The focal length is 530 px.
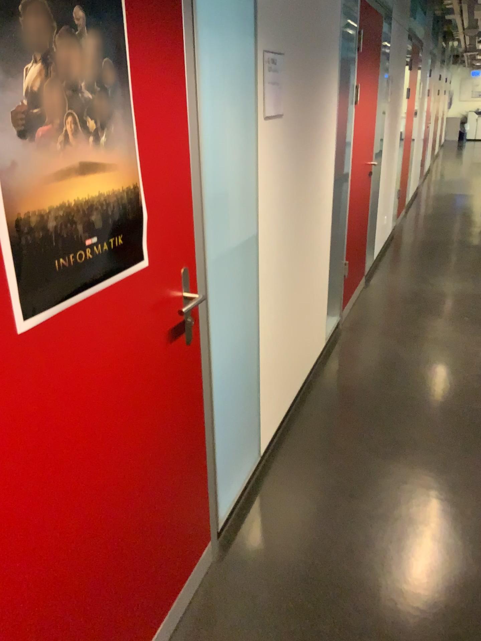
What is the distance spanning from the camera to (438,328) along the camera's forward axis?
388 centimetres

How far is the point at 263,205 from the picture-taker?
2.10 m

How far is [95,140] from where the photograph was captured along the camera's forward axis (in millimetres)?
1034

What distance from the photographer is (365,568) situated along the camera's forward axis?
190cm

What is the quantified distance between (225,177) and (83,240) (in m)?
0.80

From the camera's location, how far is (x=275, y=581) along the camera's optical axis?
1.86 meters

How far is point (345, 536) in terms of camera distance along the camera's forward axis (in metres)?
2.04

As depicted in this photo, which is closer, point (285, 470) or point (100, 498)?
point (100, 498)

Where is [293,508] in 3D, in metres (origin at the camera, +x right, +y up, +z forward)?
(0.22, -0.80, 2.19)

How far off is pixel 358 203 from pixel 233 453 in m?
2.77

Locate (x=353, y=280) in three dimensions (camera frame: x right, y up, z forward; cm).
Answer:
(95, 27, 444)

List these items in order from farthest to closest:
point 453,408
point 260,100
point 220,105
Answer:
1. point 453,408
2. point 260,100
3. point 220,105

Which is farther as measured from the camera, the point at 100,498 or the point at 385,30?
the point at 385,30

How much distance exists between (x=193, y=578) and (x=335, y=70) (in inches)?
100

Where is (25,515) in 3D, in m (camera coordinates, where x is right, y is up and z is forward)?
(-0.40, -0.38, 0.99)

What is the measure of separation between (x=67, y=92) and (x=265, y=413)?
5.80 feet

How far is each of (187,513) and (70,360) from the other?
89 cm

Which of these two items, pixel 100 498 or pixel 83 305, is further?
pixel 100 498

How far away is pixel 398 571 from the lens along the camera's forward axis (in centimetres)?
188

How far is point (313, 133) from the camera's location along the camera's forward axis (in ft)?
8.56

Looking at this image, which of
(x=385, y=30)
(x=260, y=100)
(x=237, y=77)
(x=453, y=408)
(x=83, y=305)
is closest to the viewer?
(x=83, y=305)

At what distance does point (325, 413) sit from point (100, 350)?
6.32 ft

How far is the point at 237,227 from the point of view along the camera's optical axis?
1.90 m
